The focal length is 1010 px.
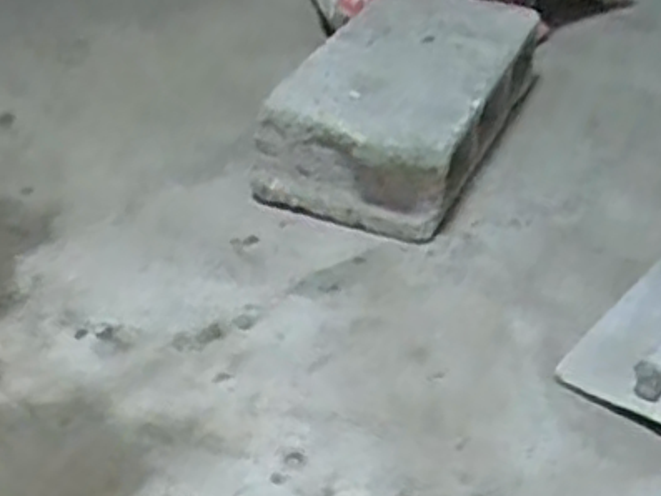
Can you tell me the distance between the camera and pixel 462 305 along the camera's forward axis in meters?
0.92

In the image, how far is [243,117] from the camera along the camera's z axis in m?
1.07

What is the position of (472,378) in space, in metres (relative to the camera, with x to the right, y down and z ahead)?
(0.117, 0.108, 0.823)

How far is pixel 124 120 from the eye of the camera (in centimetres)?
117.8

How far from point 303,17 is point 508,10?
0.895 ft

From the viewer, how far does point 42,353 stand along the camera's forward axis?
0.83m

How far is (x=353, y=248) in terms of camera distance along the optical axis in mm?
958

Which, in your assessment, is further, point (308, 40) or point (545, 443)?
point (308, 40)

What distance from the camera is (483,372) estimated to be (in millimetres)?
835

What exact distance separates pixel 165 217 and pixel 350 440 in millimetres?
345

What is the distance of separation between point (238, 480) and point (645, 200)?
0.55 m

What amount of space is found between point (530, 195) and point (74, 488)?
56.0 centimetres

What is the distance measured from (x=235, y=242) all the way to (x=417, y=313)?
19.2 cm

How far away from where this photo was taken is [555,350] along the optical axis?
84.7 centimetres

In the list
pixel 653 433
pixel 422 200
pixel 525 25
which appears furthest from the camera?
pixel 525 25

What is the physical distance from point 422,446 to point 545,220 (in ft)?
1.18

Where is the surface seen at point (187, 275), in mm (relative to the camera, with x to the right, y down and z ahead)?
(-129, 25, 921)

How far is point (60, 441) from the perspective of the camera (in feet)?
2.46

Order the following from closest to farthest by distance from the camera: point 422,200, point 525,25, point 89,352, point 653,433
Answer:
point 653,433
point 89,352
point 422,200
point 525,25

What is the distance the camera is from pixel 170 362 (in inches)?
32.56

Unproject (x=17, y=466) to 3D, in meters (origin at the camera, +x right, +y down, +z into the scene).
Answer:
(-0.221, 0.155, 0.724)

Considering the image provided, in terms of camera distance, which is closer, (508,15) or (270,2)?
(508,15)

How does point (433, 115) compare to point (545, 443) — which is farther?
point (433, 115)
